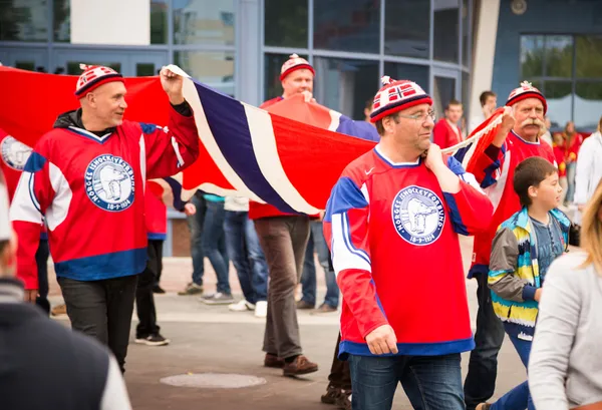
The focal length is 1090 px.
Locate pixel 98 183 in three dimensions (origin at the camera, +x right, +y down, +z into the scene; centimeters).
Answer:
(-121, -13, 648)

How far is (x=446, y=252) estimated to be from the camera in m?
5.04

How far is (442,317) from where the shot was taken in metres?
5.03

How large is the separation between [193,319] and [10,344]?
9.28m

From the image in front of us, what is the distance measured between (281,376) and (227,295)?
4.22 metres

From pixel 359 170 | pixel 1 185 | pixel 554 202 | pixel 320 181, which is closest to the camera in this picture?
pixel 1 185

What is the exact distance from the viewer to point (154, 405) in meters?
7.63

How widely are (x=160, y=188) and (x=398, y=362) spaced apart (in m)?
4.22

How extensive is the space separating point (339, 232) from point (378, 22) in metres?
15.0

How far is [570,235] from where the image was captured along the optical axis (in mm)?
6555

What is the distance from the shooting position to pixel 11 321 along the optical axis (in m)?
2.24

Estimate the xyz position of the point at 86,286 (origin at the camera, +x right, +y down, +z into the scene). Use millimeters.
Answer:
(-1291, 490, 6543)

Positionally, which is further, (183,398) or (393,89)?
(183,398)

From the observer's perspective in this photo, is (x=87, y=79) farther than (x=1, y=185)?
Yes

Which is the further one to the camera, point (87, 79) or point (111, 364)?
point (87, 79)

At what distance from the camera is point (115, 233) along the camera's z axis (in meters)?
6.58

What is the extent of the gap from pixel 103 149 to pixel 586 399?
3.78 metres

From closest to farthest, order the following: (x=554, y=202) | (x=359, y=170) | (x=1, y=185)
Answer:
1. (x=1, y=185)
2. (x=359, y=170)
3. (x=554, y=202)

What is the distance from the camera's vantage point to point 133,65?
17406 mm

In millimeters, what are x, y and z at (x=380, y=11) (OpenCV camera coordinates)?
(1441, -3499, 19625)

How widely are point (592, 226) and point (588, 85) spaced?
1210 inches

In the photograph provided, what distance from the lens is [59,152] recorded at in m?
6.46

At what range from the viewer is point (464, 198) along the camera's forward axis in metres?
4.99
